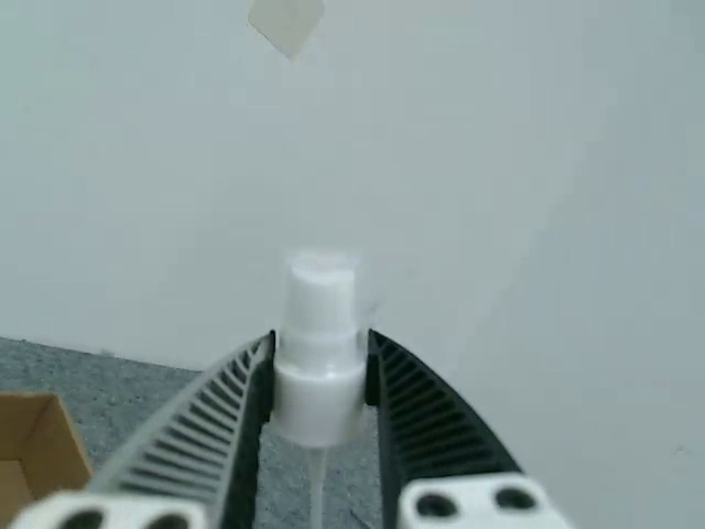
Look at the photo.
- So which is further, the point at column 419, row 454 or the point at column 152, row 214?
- The point at column 152, row 214
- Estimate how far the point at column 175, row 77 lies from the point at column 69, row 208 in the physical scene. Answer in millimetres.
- 171mm
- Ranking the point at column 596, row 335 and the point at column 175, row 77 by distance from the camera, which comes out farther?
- The point at column 596, row 335
